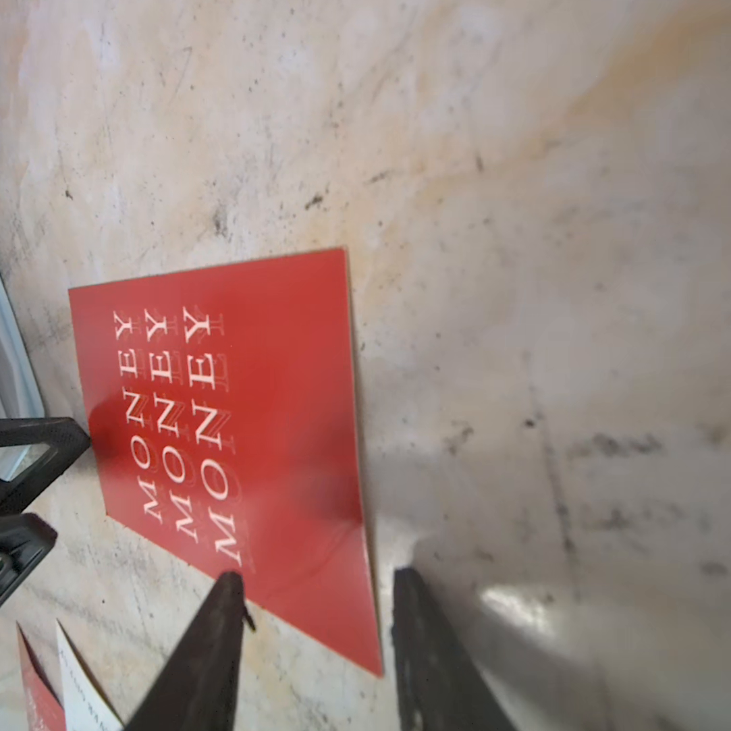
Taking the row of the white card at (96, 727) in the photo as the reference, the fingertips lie above it.
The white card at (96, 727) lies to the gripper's left.
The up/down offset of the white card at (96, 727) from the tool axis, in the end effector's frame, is 20.3cm down.
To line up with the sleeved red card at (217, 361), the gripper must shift left.
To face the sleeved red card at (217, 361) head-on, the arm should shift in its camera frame up.
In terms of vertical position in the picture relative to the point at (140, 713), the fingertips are further up.
